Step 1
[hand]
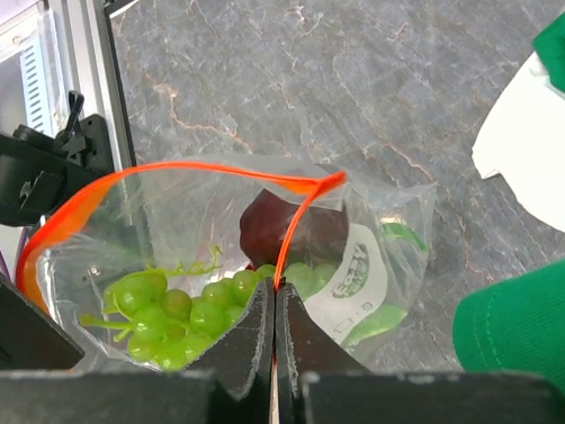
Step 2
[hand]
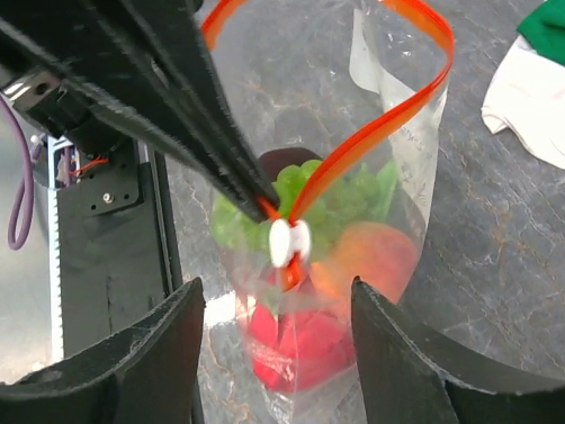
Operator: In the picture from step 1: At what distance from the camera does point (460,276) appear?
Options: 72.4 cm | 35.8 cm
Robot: 35.8 cm
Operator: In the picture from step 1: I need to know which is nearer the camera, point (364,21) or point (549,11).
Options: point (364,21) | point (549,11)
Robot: point (549,11)
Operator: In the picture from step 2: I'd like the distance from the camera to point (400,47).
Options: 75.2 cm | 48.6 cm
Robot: 48.6 cm
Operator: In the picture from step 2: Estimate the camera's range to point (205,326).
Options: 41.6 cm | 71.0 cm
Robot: 41.6 cm
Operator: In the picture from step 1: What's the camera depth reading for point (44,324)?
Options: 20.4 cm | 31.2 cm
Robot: 20.4 cm
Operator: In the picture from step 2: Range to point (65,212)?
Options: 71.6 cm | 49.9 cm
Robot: 49.9 cm
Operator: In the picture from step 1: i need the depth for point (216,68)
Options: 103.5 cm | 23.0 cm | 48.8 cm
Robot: 48.8 cm
